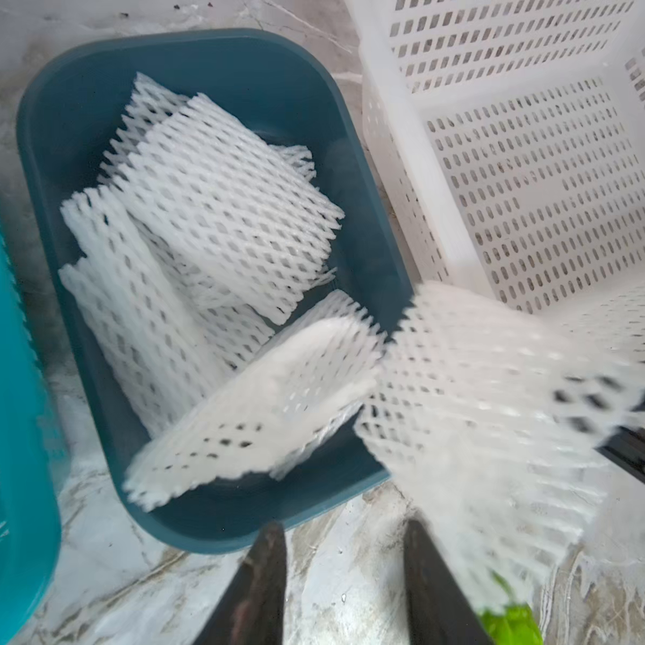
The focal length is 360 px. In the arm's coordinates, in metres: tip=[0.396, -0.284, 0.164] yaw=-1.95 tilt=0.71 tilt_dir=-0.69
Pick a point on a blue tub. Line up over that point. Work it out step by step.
Blue tub: at (184, 520)
Spot straight below the gripper: (290, 467)
Error right in the picture ≈ -0.055 m
Error up in the picture ≈ -0.014 m
Picture right, in the arm's axes = (cos(yaw), sin(yaw)) = (cos(-1.95), sin(-1.95)) = (-0.370, -0.929)
Picture up, in the arm's axes = (-sin(yaw), cos(yaw)) = (0.929, -0.370)
Move = error right × picture right + error up × picture up = -0.055 × (-0.370, -0.929) + (-0.014) × (0.929, -0.370) = (0.007, 0.056) m
Target = tip + move = (0.396, -0.284) + (0.007, 0.056) = (0.403, -0.228) m
Distance to move = √(0.007² + 0.056²) = 0.056 m
Lined up before the move (within 0.02 m)? 0.056 ≥ 0.02, so no
